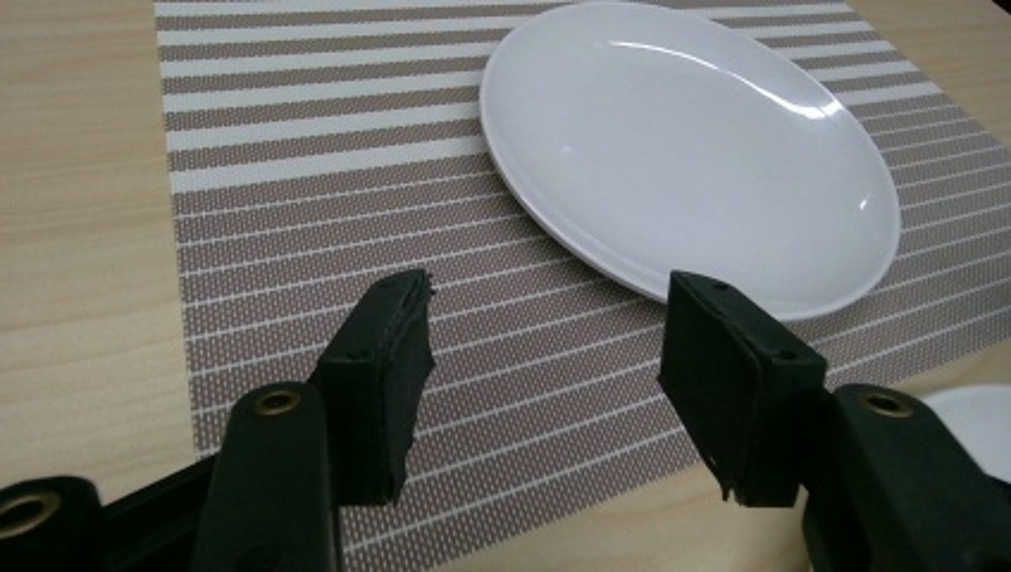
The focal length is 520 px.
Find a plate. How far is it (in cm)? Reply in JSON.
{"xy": [685, 160], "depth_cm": 25.1}
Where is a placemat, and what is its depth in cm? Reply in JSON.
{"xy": [339, 187], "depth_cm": 21.0}
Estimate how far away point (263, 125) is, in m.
0.220
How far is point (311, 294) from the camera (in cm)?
18.3
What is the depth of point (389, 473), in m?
0.076
